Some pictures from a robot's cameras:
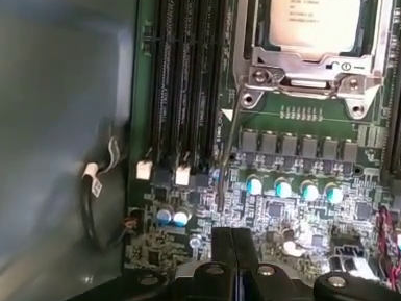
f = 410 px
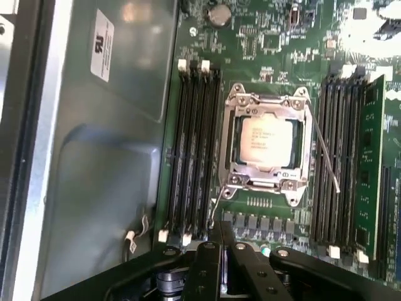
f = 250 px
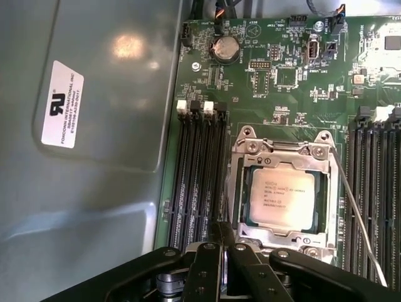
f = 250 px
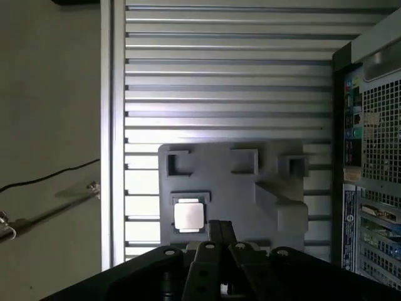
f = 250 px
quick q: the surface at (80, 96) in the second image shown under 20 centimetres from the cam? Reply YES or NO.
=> YES.
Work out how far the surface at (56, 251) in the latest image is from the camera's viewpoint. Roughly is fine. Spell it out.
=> One hundred twenty-two centimetres.
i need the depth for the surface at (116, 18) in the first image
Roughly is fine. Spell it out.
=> Nineteen centimetres.
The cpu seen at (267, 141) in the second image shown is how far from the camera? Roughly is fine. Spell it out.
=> Twenty-one centimetres.
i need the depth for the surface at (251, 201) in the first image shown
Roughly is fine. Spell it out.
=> Twenty-three centimetres.
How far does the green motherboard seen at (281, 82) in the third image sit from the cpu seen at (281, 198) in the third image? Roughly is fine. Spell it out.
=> Nine centimetres.
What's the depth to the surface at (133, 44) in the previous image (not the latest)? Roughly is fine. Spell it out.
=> Fourteen centimetres.
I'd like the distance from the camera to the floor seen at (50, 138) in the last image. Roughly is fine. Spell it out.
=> One hundred nineteen centimetres.
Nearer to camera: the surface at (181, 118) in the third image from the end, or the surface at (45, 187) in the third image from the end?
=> The surface at (45, 187) in the third image from the end.
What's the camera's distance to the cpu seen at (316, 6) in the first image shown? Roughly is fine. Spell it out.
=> Nineteen centimetres.
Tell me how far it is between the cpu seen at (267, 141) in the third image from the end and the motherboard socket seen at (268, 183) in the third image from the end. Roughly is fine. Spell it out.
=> Four centimetres.
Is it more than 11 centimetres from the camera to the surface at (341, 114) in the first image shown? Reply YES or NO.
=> YES.
